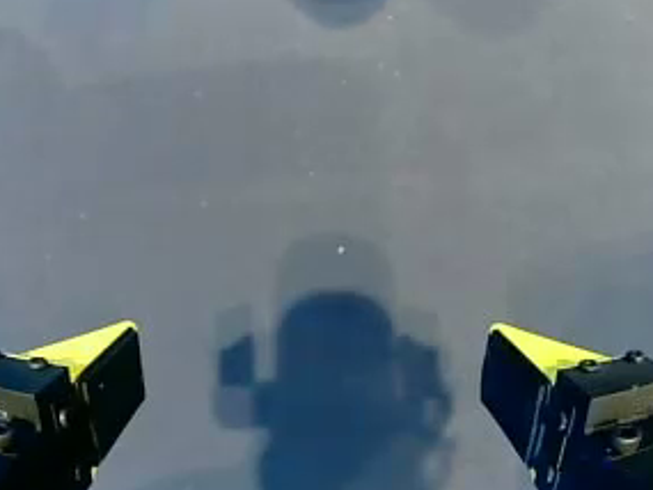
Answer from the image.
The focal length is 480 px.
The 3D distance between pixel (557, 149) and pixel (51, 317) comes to 351 millimetres.
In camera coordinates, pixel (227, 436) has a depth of 277 millimetres.
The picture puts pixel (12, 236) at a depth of 287 millimetres.
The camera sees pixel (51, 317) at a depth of 283 millimetres.
